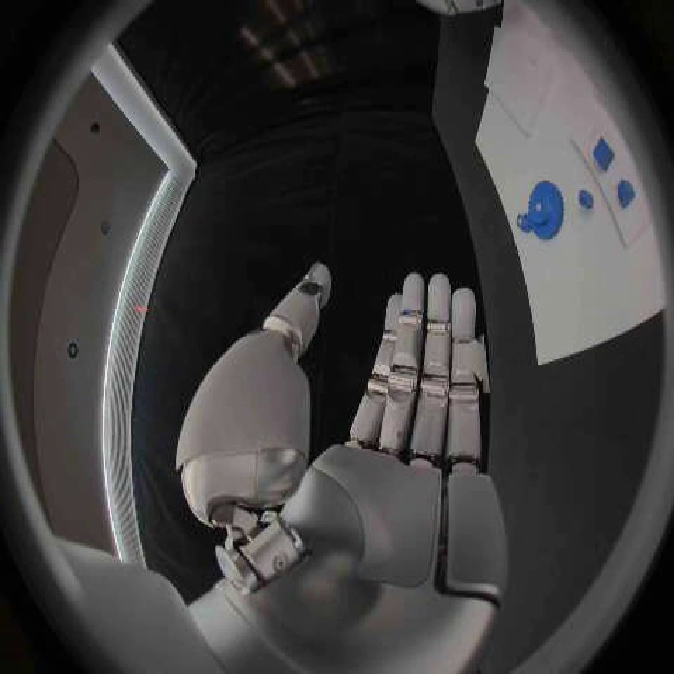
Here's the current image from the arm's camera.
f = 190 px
Which one is more in the foreground, the surface at x=230, y=233 or the surface at x=205, y=176?
Answer:
surface at x=230, y=233
distance from the surface at x=312, y=155 to the surface at x=230, y=233 in inches? Digits only.
Answer:
17.4
Report the depth value at the surface at x=195, y=264. [inches] Digits only.
Answer:
29.1
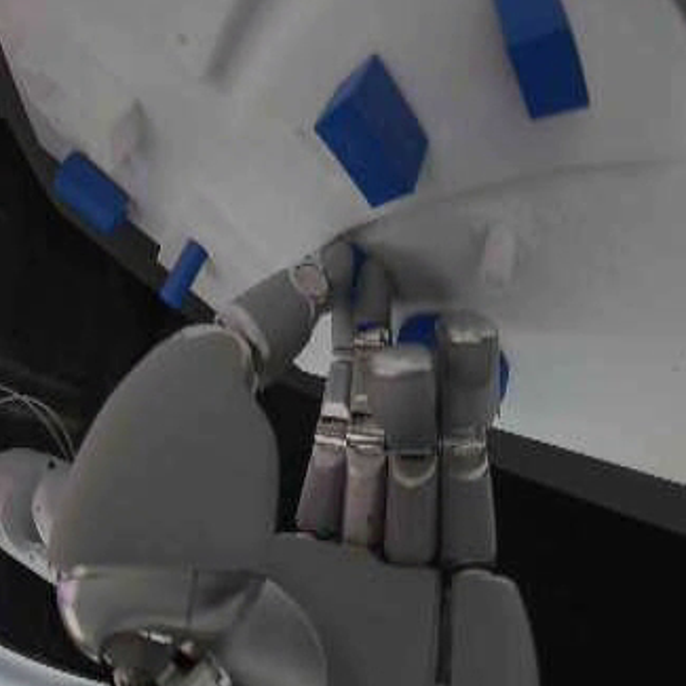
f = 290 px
Which one is more in the foreground, the surface at x=513, y=364 or the surface at x=484, y=260?
Answer:
surface at x=484, y=260
distance from the surface at x=484, y=260 to the surface at x=532, y=351 in inches? Digits only.
Answer:
2.2
Report the depth value at the surface at x=64, y=106. [inches] Digits only.
Answer:
3.9
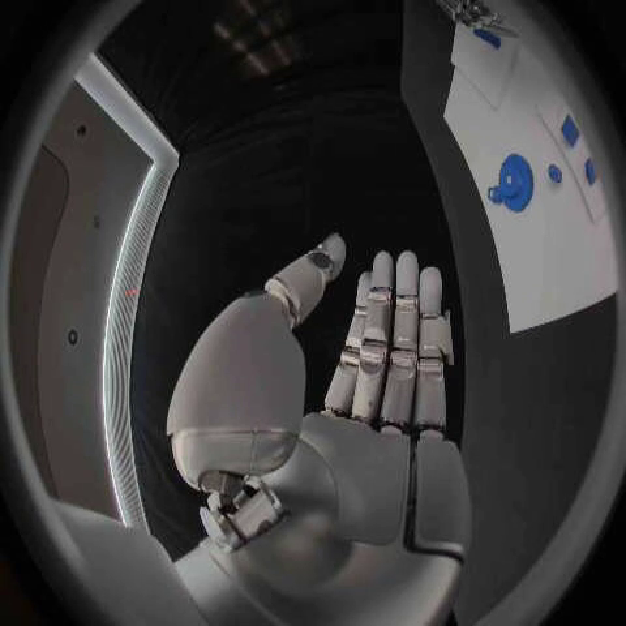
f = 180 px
Which one is more in the foreground, the surface at x=369, y=221 or the surface at x=312, y=197?
Answer:
surface at x=369, y=221
distance from the surface at x=369, y=221 to the surface at x=355, y=210 in inches? Digits only.
Answer:
2.0
Report the depth value at the surface at x=432, y=257. [inches] Digits only.
Answer:
14.3
